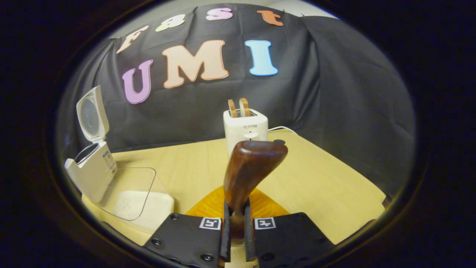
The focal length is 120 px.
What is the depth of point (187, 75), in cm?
49.9
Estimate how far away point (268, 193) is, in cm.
24.4
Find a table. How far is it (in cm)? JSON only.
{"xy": [327, 186], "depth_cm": 22.1}
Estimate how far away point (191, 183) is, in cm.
29.1
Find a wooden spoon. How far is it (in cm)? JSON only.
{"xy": [249, 171], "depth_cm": 6.9}
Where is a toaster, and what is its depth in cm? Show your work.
Pixel: (245, 130)
Edge pixels: (225, 134), (268, 128)
Span in the image = sqrt((268 - 225)^2 + (134 - 128)^2) = 43 px
Real span: about 11.5 cm
Depth = focal length * real span / span in the image = 120 * 11.5 / 43 = 32.1 cm
